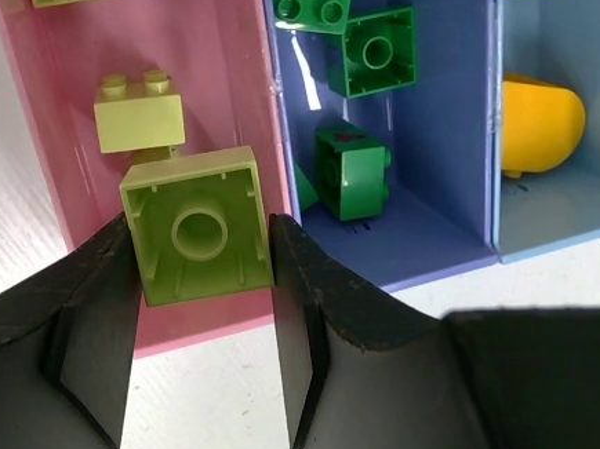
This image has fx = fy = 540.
The yellow-green lego at x=137, y=116 is the target; the vertical direction the pink tray at x=186, y=17 needs to travel in the image is down.
Looking at the yellow-green lego at x=137, y=116, you'd find the gripper off to the right in this shot.
For the pink tray at x=186, y=17 to be centred across the width of the image, it must move to the right.
